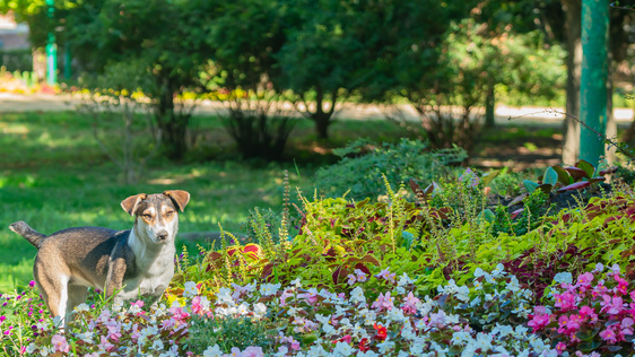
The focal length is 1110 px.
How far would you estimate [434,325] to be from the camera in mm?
4797

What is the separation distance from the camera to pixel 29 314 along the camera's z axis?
18.8 feet

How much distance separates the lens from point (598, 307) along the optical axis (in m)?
4.91

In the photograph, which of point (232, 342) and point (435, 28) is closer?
point (232, 342)

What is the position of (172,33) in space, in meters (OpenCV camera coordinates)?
(-2.25, -2.25, 17.23)

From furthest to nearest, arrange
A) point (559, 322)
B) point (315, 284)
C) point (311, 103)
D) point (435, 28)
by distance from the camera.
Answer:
point (311, 103) → point (435, 28) → point (315, 284) → point (559, 322)

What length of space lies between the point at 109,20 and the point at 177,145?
2.31m

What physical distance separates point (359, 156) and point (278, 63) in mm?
8118

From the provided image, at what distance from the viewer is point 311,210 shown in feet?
22.0

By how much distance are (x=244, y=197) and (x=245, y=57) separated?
14.9 ft

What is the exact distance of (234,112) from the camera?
699 inches

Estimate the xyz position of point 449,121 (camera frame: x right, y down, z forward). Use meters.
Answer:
(2.01, -0.87, 17.78)

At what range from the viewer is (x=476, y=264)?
18.3ft

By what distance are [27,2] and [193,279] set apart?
590 inches

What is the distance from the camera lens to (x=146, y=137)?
16.9 metres

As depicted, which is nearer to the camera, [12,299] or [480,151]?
[12,299]

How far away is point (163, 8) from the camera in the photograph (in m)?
17.1

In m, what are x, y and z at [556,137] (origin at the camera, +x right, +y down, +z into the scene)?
(4.38, -0.75, 21.53)

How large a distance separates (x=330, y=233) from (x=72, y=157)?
39.7 ft

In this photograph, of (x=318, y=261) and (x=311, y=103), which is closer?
(x=318, y=261)

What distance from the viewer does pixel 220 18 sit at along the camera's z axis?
16855 mm

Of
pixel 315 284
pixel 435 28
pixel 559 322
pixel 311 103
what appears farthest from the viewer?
pixel 311 103

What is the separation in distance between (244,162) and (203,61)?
1.69 meters
